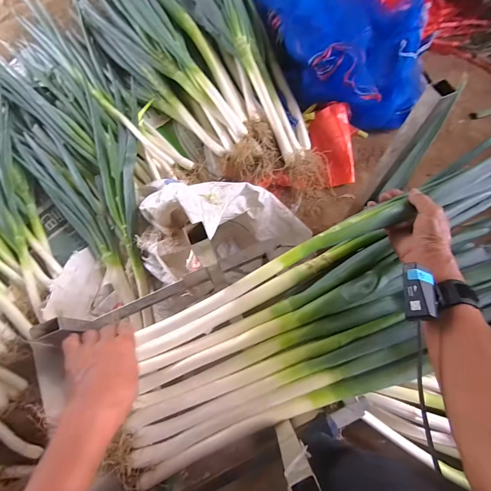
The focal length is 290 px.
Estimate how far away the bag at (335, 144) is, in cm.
84.6
